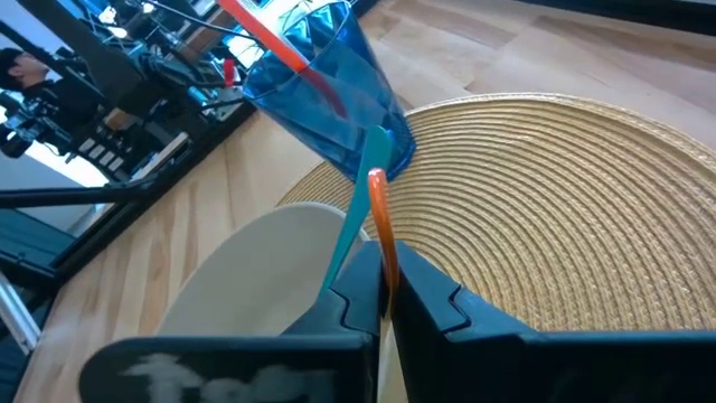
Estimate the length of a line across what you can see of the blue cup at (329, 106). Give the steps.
Actual span ≈ 7.3 cm
Endpoints: (286, 128), (385, 78)
Span in pixels = √((385 − 286)² + (128 − 78)²) = 111 px
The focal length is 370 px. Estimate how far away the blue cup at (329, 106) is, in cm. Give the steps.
Depth = focal length × actual span / span in pixels = 370 × 7.3 / 111 = 24.3 cm
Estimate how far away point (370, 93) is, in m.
0.23
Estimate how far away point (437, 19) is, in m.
0.39
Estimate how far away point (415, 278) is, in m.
0.08
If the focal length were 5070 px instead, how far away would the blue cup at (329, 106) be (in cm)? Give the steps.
Depth = focal length × actual span / span in pixels = 5070 × 7.3 / 111 = 333.4 cm
